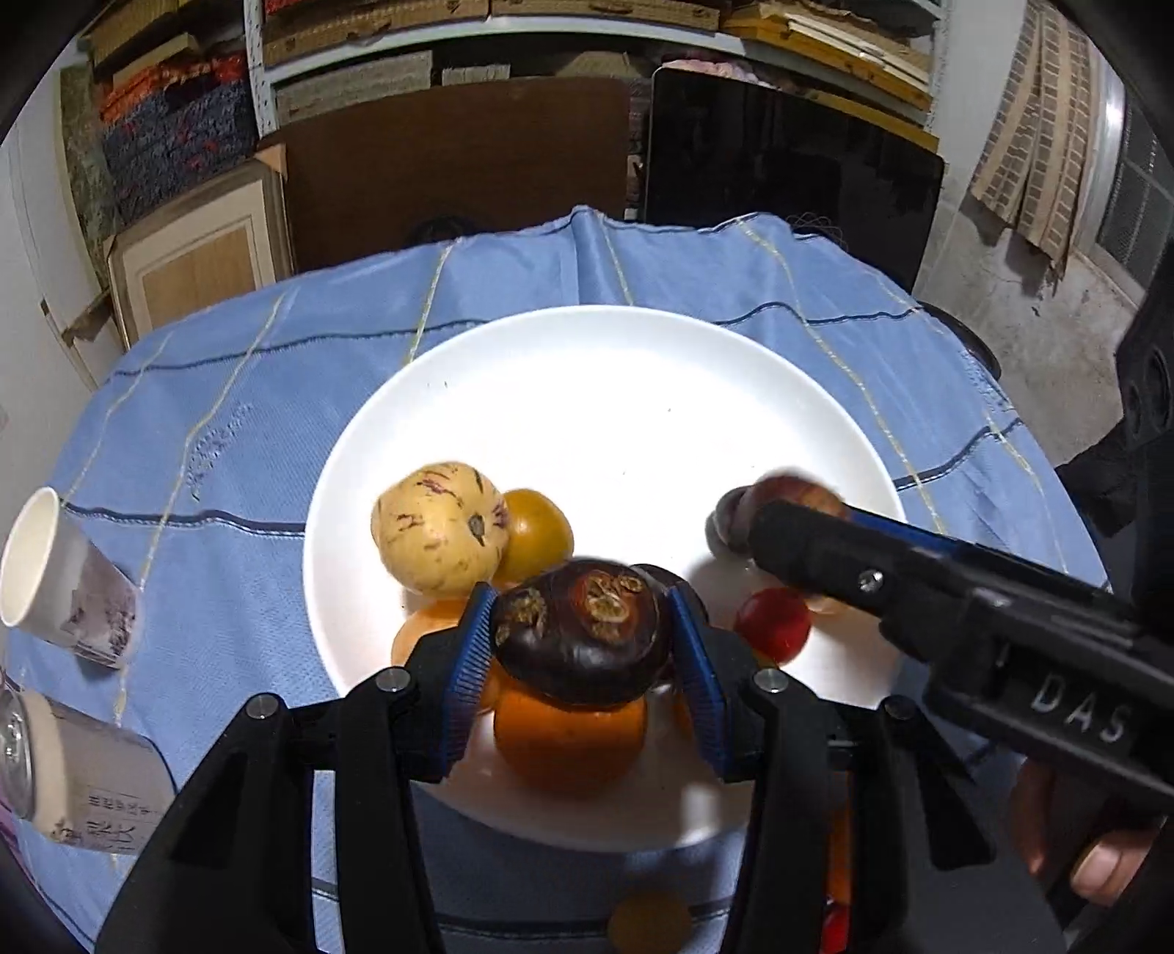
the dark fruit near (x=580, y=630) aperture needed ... 0.04 m.
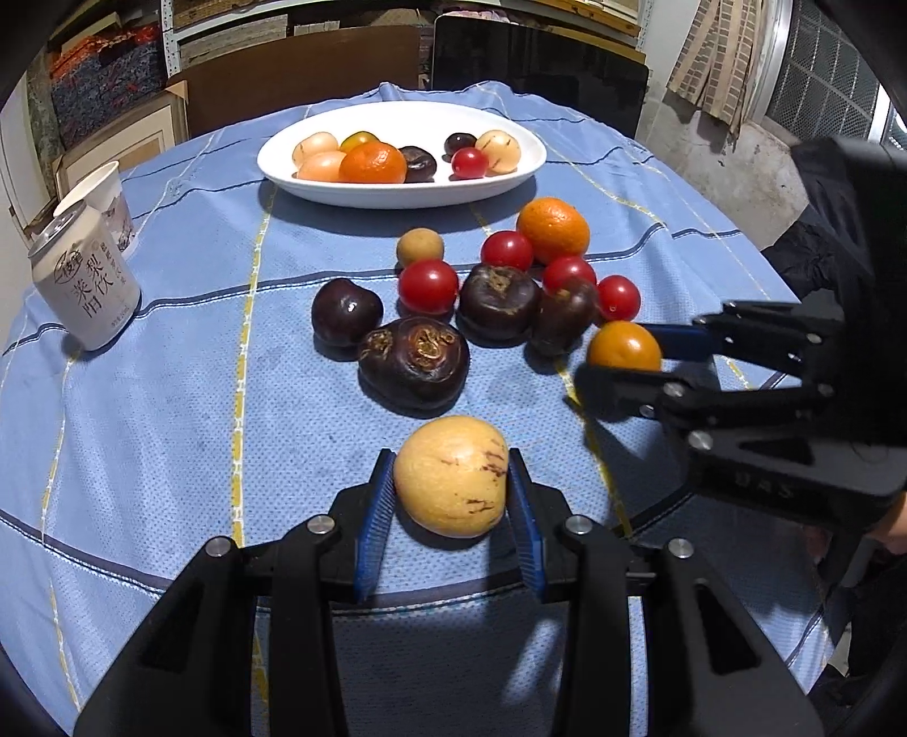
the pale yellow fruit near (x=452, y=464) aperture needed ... 0.04 m.
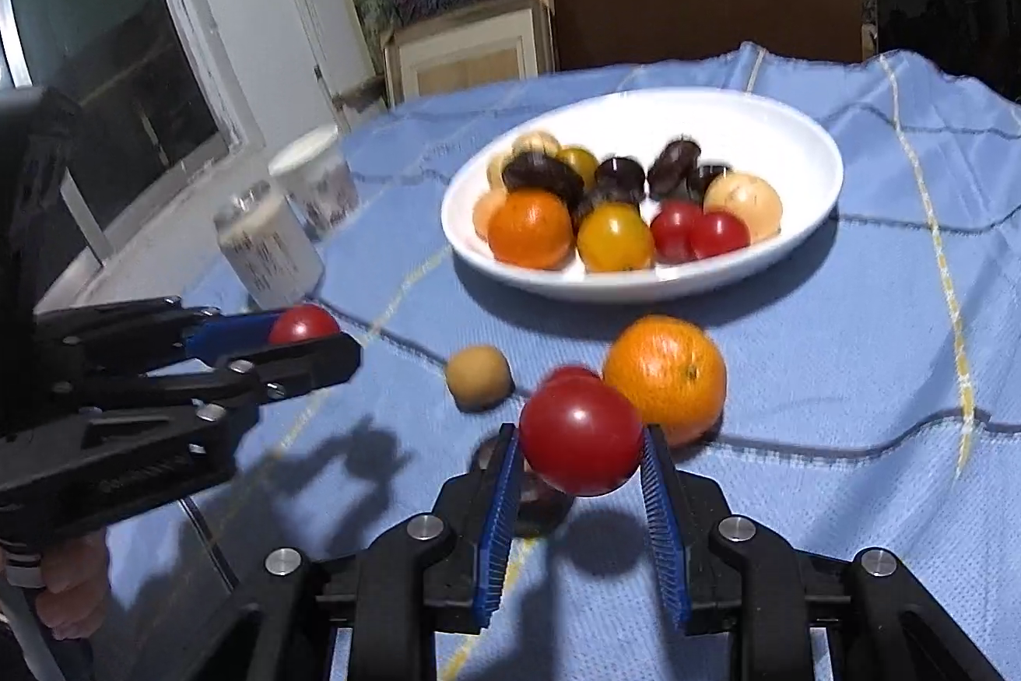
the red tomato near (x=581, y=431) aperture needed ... 0.03 m.
